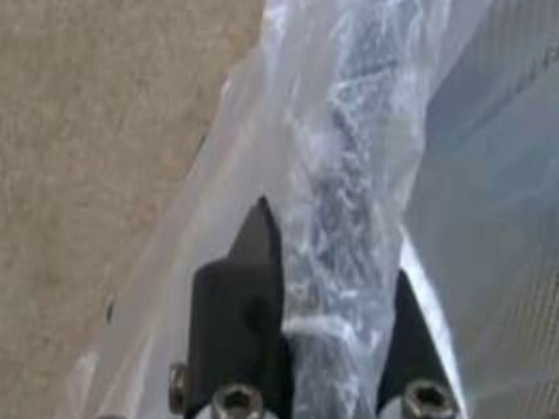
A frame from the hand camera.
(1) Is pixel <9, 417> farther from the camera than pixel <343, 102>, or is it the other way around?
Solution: Pixel <9, 417>.
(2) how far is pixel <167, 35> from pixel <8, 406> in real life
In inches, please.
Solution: 9.8 inches.
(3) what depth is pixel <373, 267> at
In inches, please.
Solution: 4.0 inches.
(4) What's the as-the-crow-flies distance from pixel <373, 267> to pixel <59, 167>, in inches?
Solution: 14.7 inches.
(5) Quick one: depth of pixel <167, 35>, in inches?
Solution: 19.9 inches.
